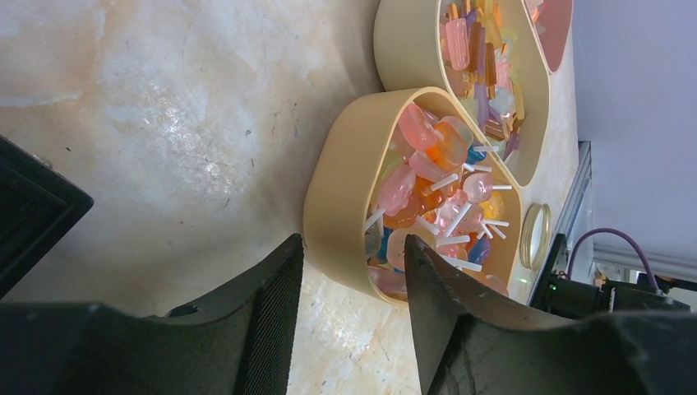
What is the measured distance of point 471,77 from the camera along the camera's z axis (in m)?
0.215

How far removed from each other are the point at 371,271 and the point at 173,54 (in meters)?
0.110

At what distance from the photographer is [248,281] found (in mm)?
94

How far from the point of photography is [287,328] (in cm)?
11.0

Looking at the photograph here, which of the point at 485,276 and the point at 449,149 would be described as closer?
the point at 449,149

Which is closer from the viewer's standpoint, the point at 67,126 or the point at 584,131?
the point at 67,126

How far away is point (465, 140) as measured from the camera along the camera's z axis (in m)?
0.187

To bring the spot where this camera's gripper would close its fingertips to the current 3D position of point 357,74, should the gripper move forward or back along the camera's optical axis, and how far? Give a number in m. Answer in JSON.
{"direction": "forward", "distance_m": 0.035}

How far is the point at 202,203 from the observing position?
0.132 metres

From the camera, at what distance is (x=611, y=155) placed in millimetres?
645

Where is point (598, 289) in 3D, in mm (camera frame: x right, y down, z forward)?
(323, 121, 464)

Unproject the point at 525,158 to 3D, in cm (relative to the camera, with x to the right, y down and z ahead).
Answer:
(14.3, -3.3, 29.4)

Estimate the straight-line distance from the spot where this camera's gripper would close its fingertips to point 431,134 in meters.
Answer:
0.060

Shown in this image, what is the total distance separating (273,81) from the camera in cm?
14.8

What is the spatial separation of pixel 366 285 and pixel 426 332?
0.044 metres

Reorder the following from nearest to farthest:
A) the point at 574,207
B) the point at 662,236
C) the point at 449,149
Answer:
the point at 449,149
the point at 574,207
the point at 662,236

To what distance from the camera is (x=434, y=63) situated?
16.3cm

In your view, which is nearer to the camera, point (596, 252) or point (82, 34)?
point (82, 34)

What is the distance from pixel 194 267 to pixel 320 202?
0.180ft

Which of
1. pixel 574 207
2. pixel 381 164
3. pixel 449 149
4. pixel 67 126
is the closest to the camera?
pixel 67 126

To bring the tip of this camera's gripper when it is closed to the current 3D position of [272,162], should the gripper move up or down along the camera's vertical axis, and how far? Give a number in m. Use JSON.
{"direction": "up", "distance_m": 0.034}

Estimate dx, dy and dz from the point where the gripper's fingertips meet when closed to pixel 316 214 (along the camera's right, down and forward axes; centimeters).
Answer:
(-1.6, -1.2, 0.3)

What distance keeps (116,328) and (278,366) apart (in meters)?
0.070

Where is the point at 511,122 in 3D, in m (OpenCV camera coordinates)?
(0.127, -0.061, 0.285)

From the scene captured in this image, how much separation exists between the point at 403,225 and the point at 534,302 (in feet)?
1.344

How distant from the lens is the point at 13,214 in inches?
3.11

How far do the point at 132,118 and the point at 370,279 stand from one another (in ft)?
0.329
